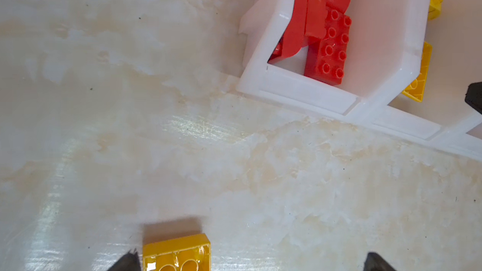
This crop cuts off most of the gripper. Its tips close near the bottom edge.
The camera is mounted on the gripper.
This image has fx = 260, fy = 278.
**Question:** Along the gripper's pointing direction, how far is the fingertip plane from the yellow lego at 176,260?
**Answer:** approximately 6.3 centimetres

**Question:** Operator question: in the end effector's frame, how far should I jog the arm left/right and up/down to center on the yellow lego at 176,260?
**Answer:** left by 5.3 centimetres / down by 8.2 centimetres

